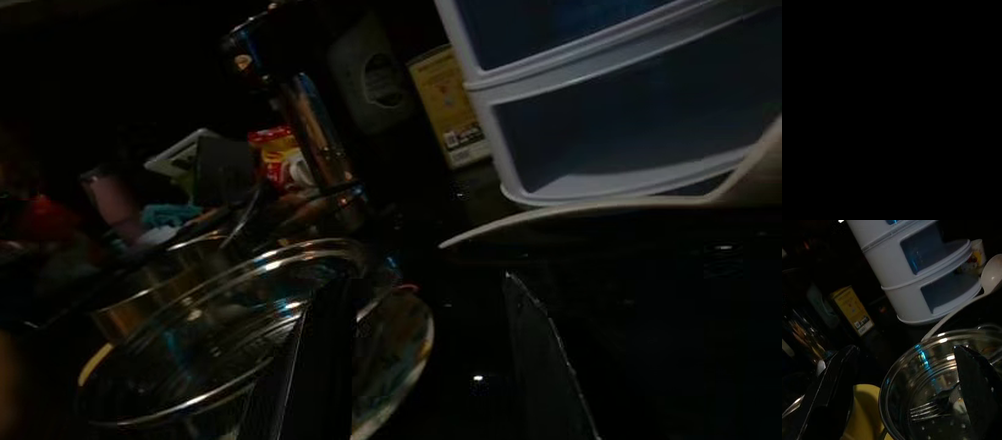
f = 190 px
[request] Depth reading at the metal fork at (x=935, y=407) (m)? No need to be exact. Number only.
[reply] 0.24
[request] What distance is the spot at pixel (x=946, y=413) from the camera at (m)? No need to be exact. Number only.
[reply] 0.22
[request] Which is farther from the spot the photo was taken from, the spot at pixel (x=910, y=295) or the spot at pixel (x=948, y=424)?
[reply] spot at pixel (x=910, y=295)
